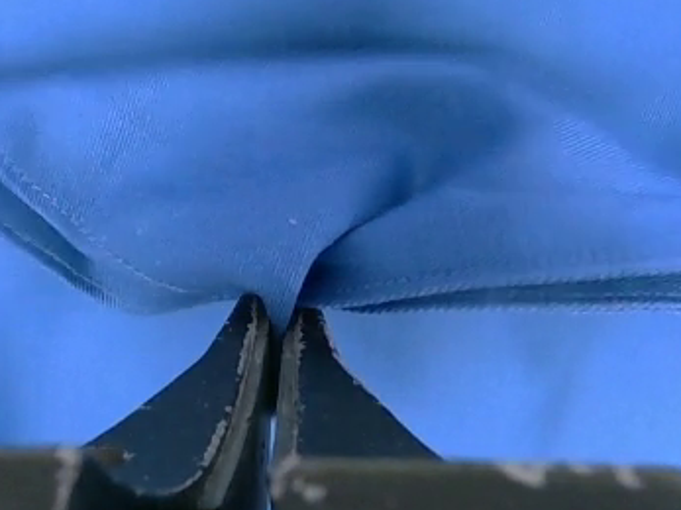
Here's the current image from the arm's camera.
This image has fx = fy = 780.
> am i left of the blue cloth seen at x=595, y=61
Yes.
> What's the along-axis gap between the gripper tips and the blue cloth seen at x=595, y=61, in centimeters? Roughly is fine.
5
